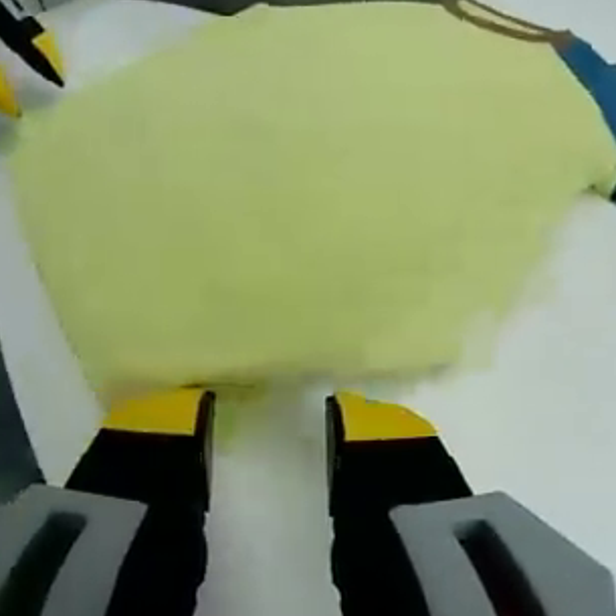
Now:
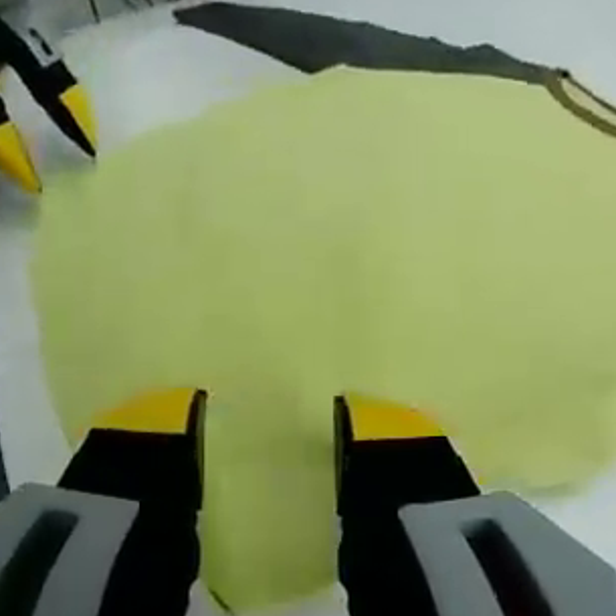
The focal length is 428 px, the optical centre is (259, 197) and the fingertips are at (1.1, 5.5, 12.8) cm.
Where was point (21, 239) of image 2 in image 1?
[0, 163]
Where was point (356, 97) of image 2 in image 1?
[275, 27]
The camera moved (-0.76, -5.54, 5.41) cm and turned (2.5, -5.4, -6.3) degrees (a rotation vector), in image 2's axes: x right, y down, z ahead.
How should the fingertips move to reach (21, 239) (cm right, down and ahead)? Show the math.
In image 1: (0, 163)
Lens distortion: too large to triangulate
Depth ~ 23.1 cm
Right of the camera ~ -14.5 cm
Down from the camera ~ 2.6 cm
Offset = (right, down, depth) - fingertips = (-14.5, 2.6, 23.1) - (1.1, 5.5, 12.8) = (-15.6, -2.9, 10.3) cm
Would closing now pinch that exact spot? no
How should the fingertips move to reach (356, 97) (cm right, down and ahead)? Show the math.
In image 1: (275, 27)
Lens distortion: too large to triangulate
Depth ~ 30.1 cm
Right of the camera ~ 7.0 cm
Down from the camera ~ -7.2 cm
Offset = (right, down, depth) - fingertips = (7.0, -7.2, 30.1) - (1.1, 5.5, 12.8) = (5.9, -12.7, 17.3) cm
Would closing now pinch that exact spot? no
